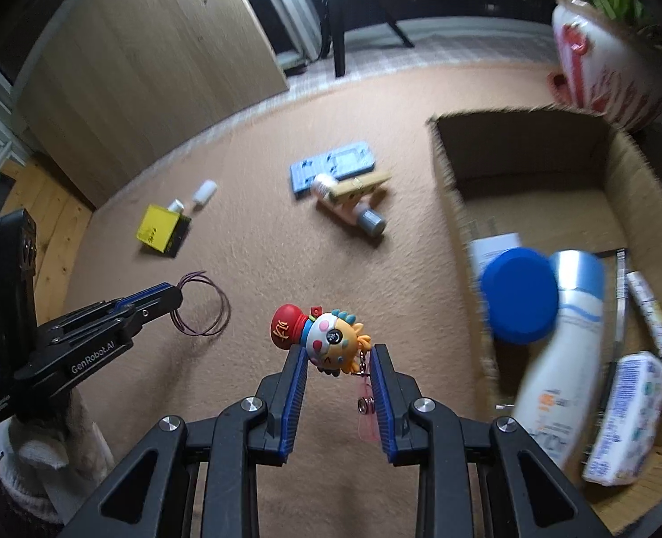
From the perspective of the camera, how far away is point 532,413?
9.7 centimetres

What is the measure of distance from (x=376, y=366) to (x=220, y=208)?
10.17 inches

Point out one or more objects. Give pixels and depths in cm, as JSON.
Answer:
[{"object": "cartoon figurine", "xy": [325, 340], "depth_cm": 12.1}, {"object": "cardboard box", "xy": [448, 195], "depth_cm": 13.3}]

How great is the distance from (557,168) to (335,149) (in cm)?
21.5

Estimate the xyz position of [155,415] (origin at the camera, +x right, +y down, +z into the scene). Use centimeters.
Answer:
(-18.2, 14.6, 21.2)

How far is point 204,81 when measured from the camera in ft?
1.103

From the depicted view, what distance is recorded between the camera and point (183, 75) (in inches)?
12.49

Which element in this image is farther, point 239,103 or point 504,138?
point 239,103

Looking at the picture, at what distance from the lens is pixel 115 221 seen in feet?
1.349

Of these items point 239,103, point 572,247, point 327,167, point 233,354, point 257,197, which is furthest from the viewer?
point 239,103

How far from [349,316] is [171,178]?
0.396 metres

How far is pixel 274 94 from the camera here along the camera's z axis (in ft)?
1.220

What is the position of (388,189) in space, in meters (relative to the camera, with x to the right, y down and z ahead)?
(0.048, -0.067, 0.223)

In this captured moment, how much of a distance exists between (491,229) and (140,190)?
1.766 ft

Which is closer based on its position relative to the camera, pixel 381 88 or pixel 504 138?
pixel 504 138

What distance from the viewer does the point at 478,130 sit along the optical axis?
0.513ft

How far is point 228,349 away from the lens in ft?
0.696

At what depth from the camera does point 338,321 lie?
12.5cm
